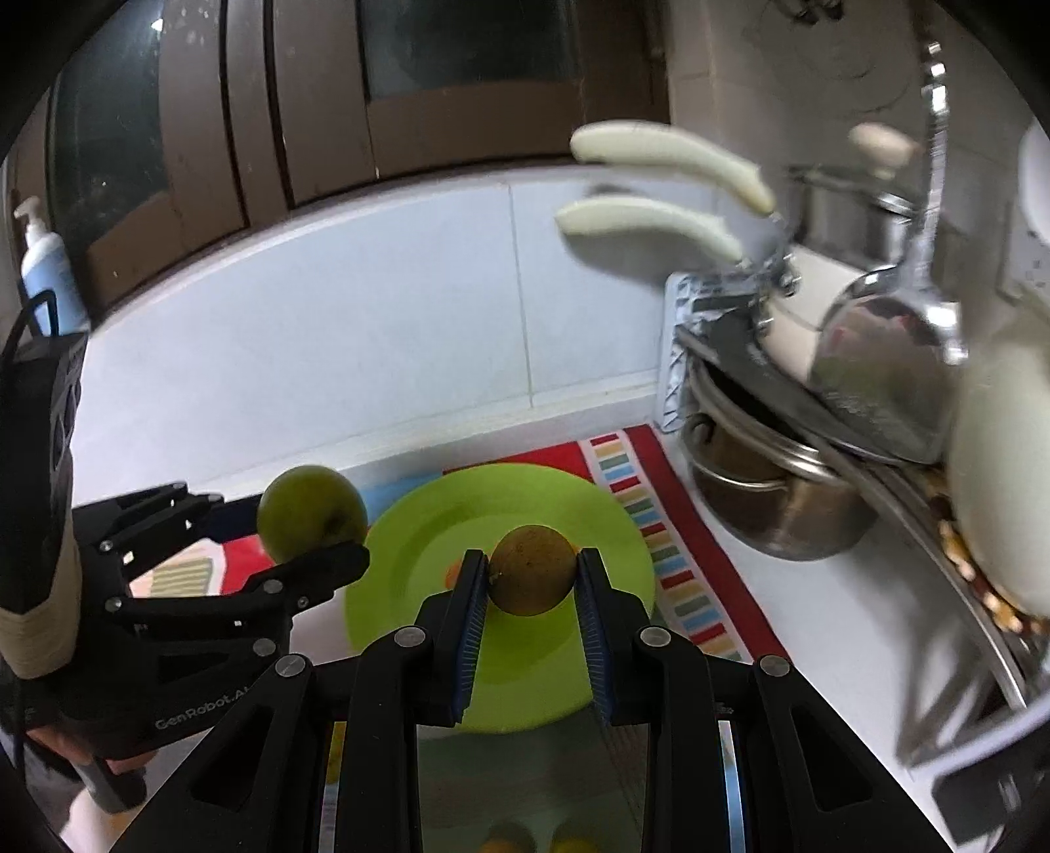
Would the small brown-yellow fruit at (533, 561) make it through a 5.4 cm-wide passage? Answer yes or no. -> Yes.
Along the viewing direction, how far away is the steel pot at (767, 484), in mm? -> 215
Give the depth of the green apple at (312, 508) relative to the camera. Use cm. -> 14
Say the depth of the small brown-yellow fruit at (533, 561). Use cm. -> 10
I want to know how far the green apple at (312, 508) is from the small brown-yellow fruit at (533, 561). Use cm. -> 10
